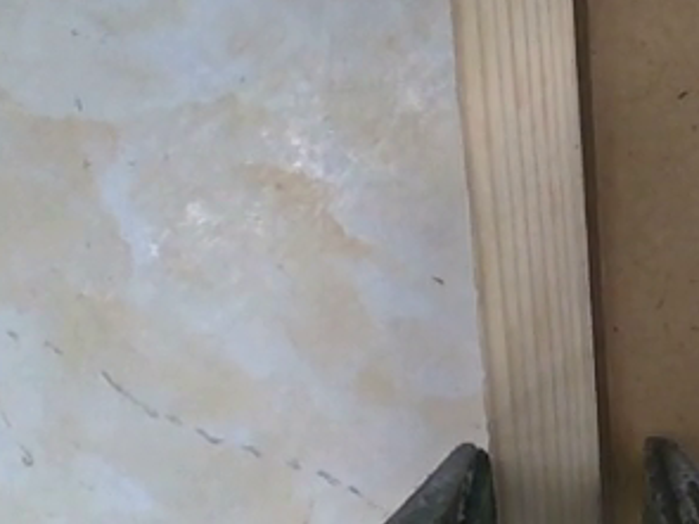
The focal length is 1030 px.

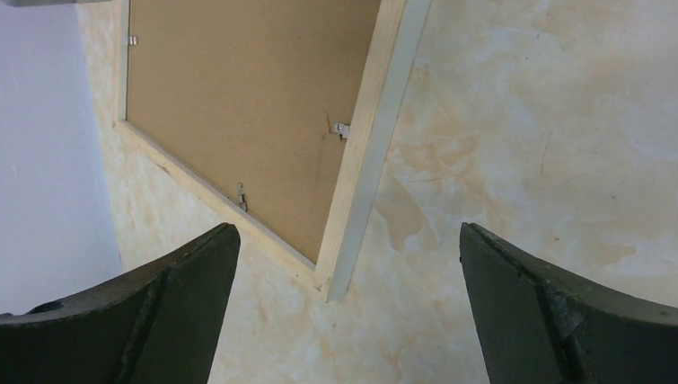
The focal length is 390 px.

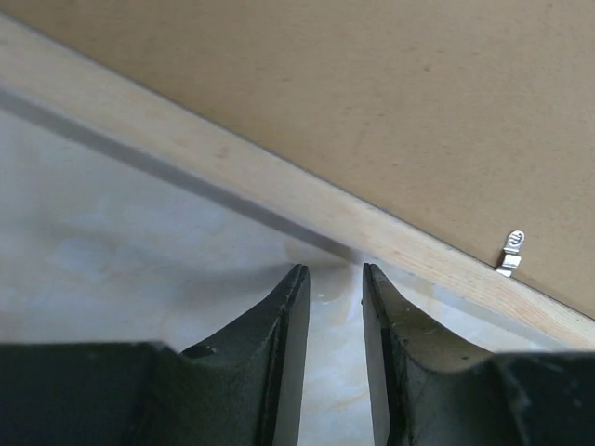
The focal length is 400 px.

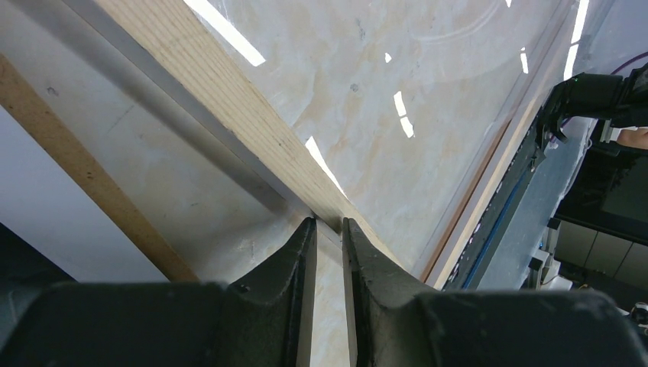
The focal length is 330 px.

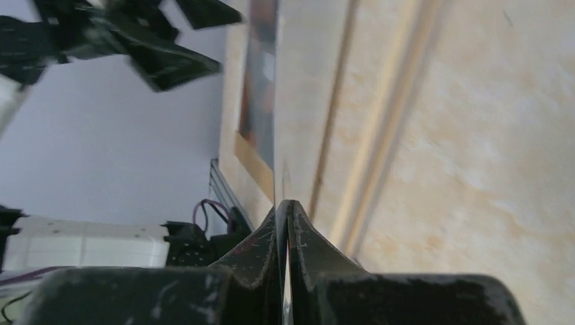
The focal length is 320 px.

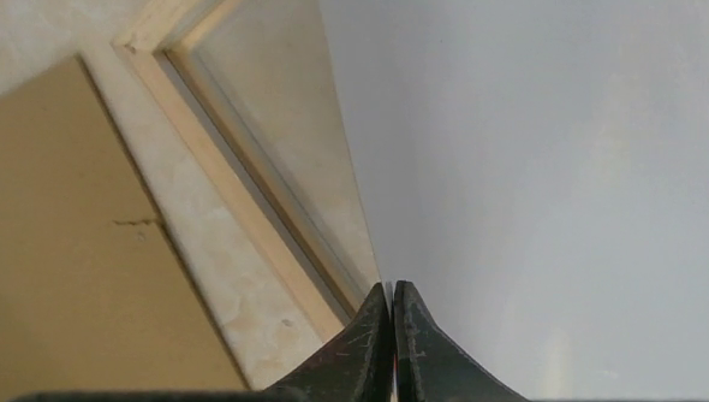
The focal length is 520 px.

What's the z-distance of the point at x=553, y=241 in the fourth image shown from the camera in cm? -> 91 cm
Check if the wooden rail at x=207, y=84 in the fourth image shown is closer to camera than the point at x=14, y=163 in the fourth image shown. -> no
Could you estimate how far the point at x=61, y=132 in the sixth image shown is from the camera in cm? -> 28 cm
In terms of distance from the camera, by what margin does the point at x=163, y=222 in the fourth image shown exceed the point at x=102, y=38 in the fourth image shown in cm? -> 3 cm
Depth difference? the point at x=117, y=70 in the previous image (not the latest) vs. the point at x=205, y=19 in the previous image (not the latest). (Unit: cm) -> 25 cm
